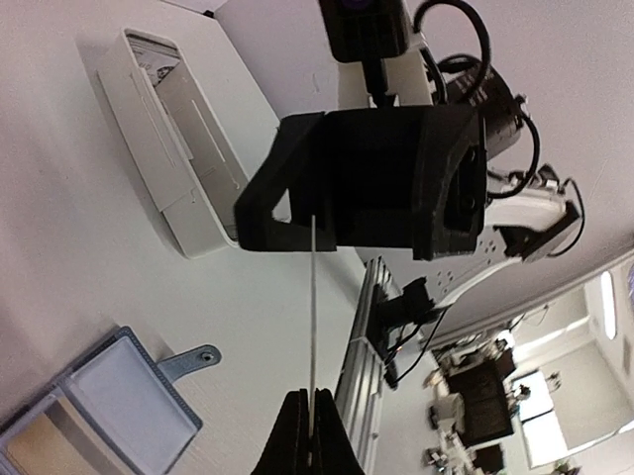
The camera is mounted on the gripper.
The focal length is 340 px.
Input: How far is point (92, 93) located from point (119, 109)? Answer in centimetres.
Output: 3.8 cm
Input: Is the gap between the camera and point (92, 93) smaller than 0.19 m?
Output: no
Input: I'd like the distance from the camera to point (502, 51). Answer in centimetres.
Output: 58.0 cm
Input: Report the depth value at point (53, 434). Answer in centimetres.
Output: 13.6 cm
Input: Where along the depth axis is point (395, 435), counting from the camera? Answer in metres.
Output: 0.523 m
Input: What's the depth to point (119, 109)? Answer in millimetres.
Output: 298 mm
